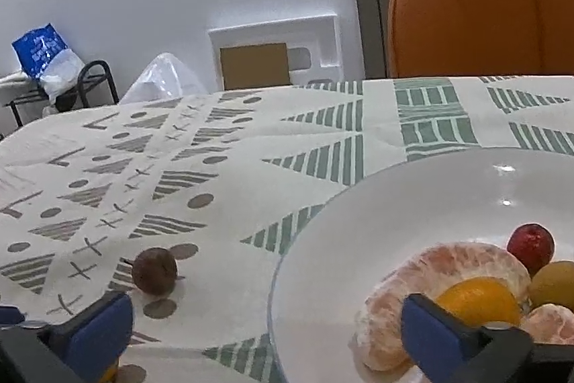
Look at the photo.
Input: Would it be false to say the brown fruit at pixel (155, 273) is to the left of the red fruit at pixel (532, 245) from the camera's view?
Output: no
Input: If the arm reached for the image centre instead of the brown fruit at pixel (155, 273), which way would it need to shift to reach the brown fruit at pixel (155, 273), left or right?
Output: left
